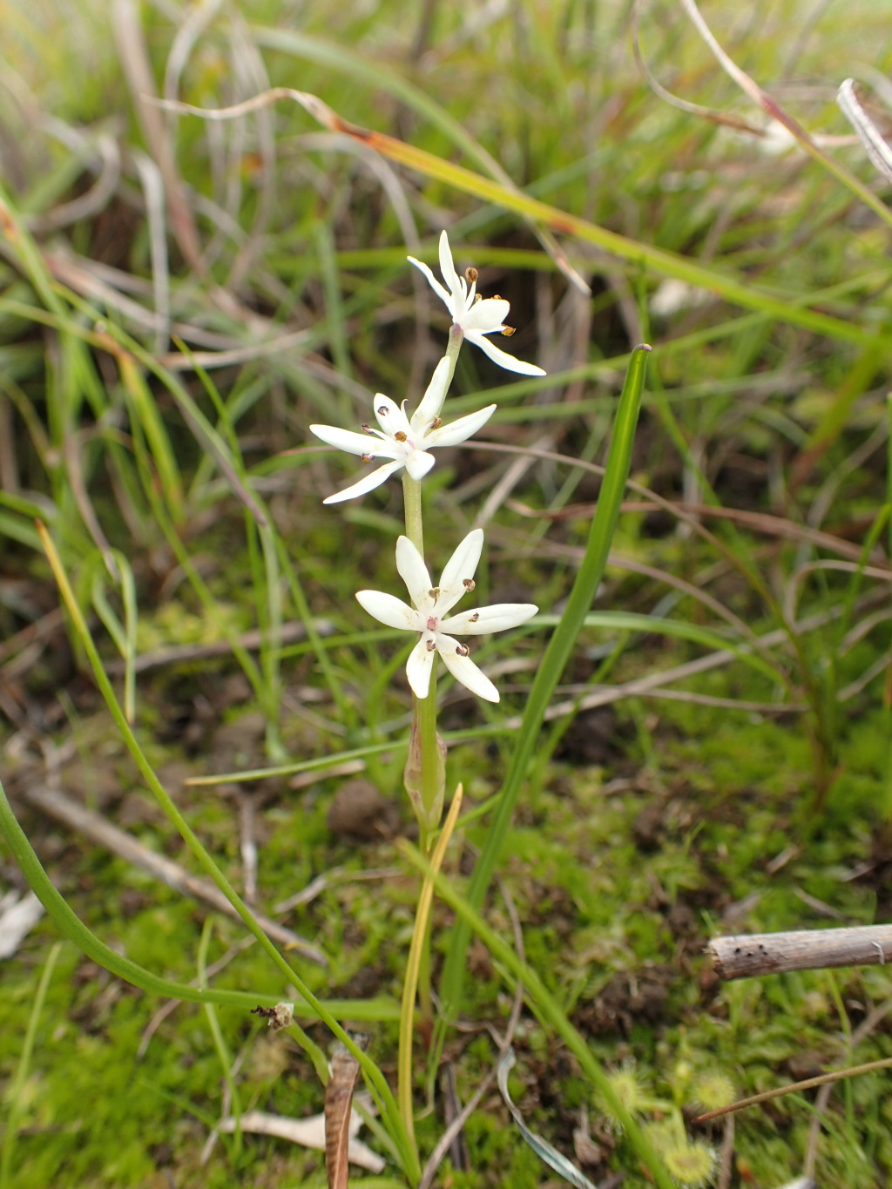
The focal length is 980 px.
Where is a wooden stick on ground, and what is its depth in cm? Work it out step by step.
Pixel: (156, 863)
Opposite edges: (23, 790), (327, 963)
Apparent size = √((327 − 23)² + (963 − 790)²) = 350 px
Physical size ≈ 6.0 cm
Distance from the camera = focal length × physical size / apparent size = 980 × 6.0 / 350 = 16.8 cm
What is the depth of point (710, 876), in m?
0.157
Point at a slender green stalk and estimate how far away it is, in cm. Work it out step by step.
Pixel: (554, 665)
Opposite edges: (445, 1016), (645, 346)
Apparent size = √((645 − 445)² + (1016 − 346)²) = 699 px
Physical size ≈ 9.0 cm
Distance from the camera = focal length × physical size / apparent size = 980 × 9.0 / 699 = 12.6 cm
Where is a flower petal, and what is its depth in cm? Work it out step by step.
Pixel: (490, 618)
Opposite edges: (442, 628), (537, 609)
Apparent size = √((537 − 442)² + (628 − 609)²) = 97 px
Physical size ≈ 1.1 cm
Distance from the camera = focal length × physical size / apparent size = 980 × 1.1 / 97 = 11.1 cm
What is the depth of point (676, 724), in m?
0.185
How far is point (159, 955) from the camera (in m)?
0.155
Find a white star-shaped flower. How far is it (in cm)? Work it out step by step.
Pixel: (402, 436)
Opposite edges: (324, 501), (495, 406)
Apparent size = √((495 − 324)² + (501 − 406)²) = 196 px
Physical size ≈ 2.2 cm
Distance from the camera = focal length × physical size / apparent size = 980 × 2.2 / 196 = 11.0 cm
